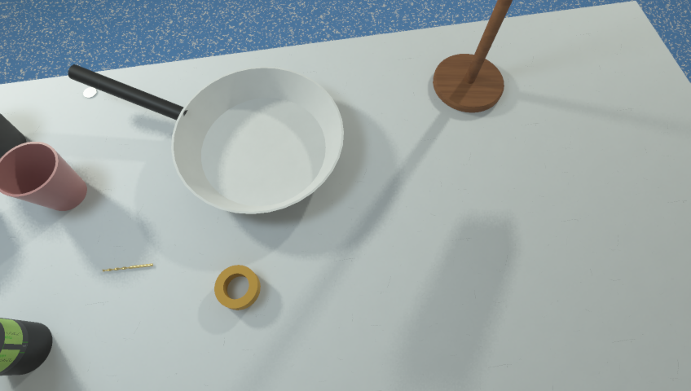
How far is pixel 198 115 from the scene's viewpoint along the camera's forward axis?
574 millimetres

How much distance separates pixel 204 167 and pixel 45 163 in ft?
0.68

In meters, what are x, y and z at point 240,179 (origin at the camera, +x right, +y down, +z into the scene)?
(-0.151, -0.023, 0.558)

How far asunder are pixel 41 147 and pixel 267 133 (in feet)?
0.95

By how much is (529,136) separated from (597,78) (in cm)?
17.5

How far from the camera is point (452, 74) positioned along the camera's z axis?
24.54 inches

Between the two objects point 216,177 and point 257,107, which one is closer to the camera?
point 216,177

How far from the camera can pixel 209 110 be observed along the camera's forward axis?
1.922 feet

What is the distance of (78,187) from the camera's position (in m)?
0.53

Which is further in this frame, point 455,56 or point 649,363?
point 455,56

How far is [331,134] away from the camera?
56.9 cm

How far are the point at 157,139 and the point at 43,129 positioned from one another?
7.05 inches

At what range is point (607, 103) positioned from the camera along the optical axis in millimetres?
620

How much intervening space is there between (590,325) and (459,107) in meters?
0.35

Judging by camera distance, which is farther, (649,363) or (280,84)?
(280,84)

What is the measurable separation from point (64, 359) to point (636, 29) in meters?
1.01

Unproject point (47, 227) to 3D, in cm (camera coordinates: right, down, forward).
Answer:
(-41.1, 4.4, 53.2)

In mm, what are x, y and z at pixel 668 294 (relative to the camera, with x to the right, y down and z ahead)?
(420, 129, 501)

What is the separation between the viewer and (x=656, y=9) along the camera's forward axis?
72.04 inches

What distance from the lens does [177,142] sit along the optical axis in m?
0.54

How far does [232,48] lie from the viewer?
171.9 cm
